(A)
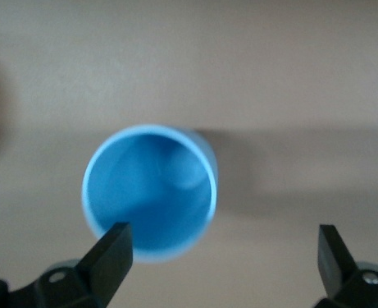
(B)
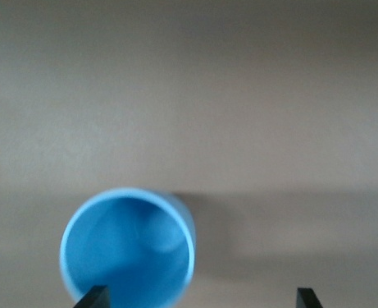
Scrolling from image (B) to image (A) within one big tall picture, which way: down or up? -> down
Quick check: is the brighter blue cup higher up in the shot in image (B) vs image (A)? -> no
